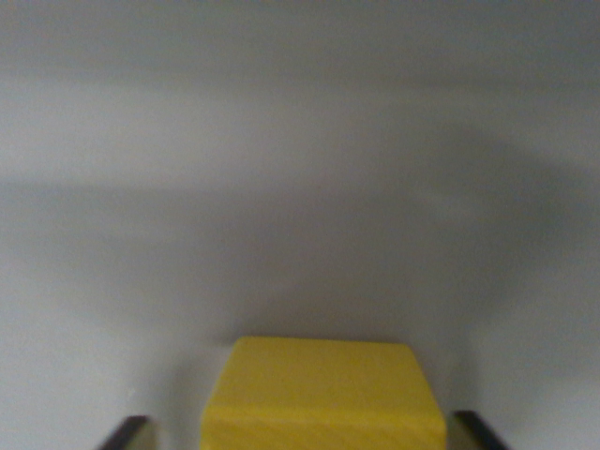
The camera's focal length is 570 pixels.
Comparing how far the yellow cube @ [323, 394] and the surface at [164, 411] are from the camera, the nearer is the yellow cube @ [323, 394].
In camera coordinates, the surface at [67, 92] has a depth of 0.130 metres.
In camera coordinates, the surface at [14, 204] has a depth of 0.135 metres.
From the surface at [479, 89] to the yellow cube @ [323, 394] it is 0.074 metres.
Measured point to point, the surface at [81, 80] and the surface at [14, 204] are 0.033 metres apart.
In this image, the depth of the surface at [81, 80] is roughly 0.130 metres.
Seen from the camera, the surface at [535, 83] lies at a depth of 0.128 metres.
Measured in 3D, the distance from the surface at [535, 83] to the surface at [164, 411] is 0.116 metres.
